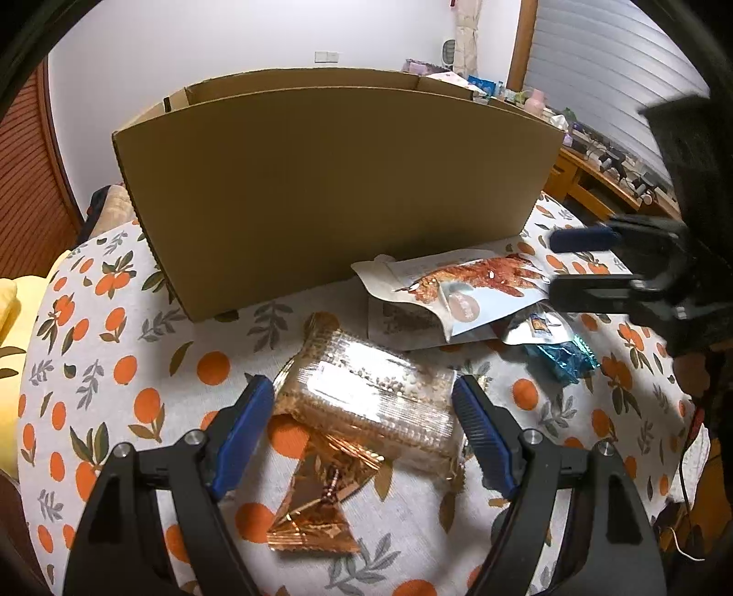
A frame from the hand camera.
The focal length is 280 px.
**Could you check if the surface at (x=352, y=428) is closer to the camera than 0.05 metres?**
No

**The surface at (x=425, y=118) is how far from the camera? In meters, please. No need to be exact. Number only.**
0.11

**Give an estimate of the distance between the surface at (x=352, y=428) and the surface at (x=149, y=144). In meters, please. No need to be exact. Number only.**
0.14

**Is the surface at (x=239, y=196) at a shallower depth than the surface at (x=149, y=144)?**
No

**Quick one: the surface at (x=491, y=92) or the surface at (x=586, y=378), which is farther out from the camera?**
surface at (x=491, y=92)

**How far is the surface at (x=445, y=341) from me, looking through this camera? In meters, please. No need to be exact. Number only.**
0.16

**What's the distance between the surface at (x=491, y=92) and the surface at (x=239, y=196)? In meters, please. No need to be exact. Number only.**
2.03

